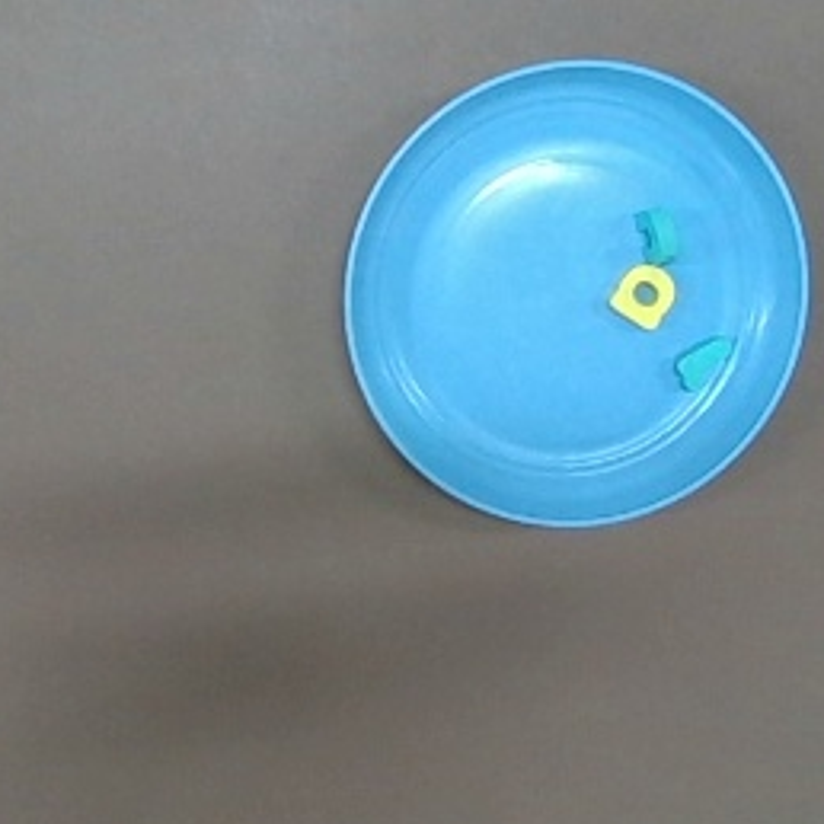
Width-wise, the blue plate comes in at 19.6 cm.
